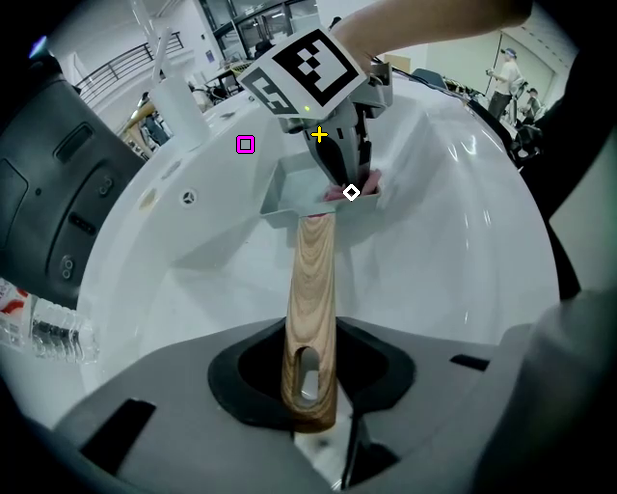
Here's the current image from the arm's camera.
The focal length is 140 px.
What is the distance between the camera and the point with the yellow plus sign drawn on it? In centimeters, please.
14.7cm
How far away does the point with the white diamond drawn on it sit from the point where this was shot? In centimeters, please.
18.8cm
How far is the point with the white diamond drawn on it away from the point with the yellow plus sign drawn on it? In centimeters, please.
8.5cm
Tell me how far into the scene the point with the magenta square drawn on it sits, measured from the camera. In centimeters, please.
21.9cm
